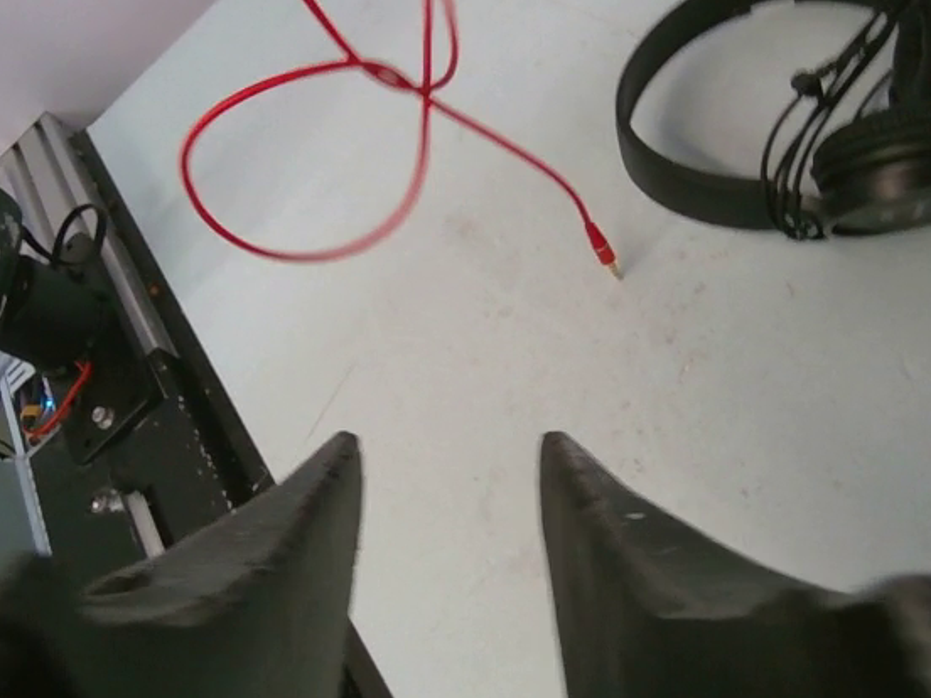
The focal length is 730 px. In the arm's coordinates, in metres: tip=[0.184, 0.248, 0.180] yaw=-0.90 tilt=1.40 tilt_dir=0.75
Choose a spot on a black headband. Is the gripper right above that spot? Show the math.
Black headband: at (705, 193)
Where the gripper would land: (644, 591)
Gap right in the image ~ 0.055 m
Gap up in the image ~ 0.144 m
Image right, in the arm's axes = (cos(yaw), sin(yaw)) = (cos(-0.90), sin(-0.90)) = (0.622, -0.783)
Image up, in the arm's axes = (-sin(yaw), cos(yaw)) = (0.783, 0.622)
Move = gap right * image right + gap up * image up = 0.055 * (0.622, -0.783) + 0.144 * (0.783, 0.622) = (0.147, 0.047) m
New position = tip + move = (0.184, 0.248) + (0.147, 0.047) = (0.331, 0.295) m
Distance to move = sqrt(0.147**2 + 0.047**2) = 0.154 m
Lined up (within 0.02 m)? 0.154 >= 0.02, so no
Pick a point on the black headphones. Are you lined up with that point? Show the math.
Black headphones: at (925, 162)
Where the gripper would land: (644, 591)
Gap right in the image ~ 0.125 m
Gap up in the image ~ 0.116 m
Image right, in the arm's axes = (cos(yaw), sin(yaw)) = (cos(-0.90), sin(-0.90)) = (0.622, -0.783)
Image up, in the arm's axes = (-sin(yaw), cos(yaw)) = (0.783, 0.622)
Move = gap right * image right + gap up * image up = 0.125 * (0.622, -0.783) + 0.116 * (0.783, 0.622) = (0.169, -0.026) m
New position = tip + move = (0.184, 0.248) + (0.169, -0.026) = (0.353, 0.222) m
Distance to move = sqrt(0.169**2 + (-0.026)**2) = 0.171 m
Lined up (within 0.02 m)? 0.171 >= 0.02, so no
